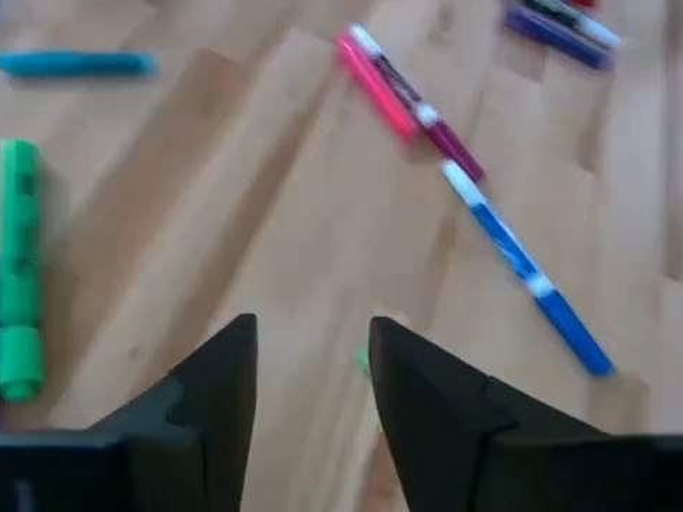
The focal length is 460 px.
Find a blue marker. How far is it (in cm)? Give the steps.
Location: (549, 299)
Endpoints: (445, 160), (605, 374)
Span in pixels = sqrt((605 - 445)^2 + (374 - 160)^2) = 267 px
Actual span ≈ 13.9 cm
Distance from the camera = focal length * actual span / span in pixels = 460 * 13.9 / 267 = 23.9 cm
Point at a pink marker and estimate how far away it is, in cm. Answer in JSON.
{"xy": [387, 104], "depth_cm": 28.4}
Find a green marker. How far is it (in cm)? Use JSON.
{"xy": [17, 374], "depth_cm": 18.1}
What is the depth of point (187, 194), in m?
0.245
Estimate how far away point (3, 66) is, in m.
0.257
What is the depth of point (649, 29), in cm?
36.8
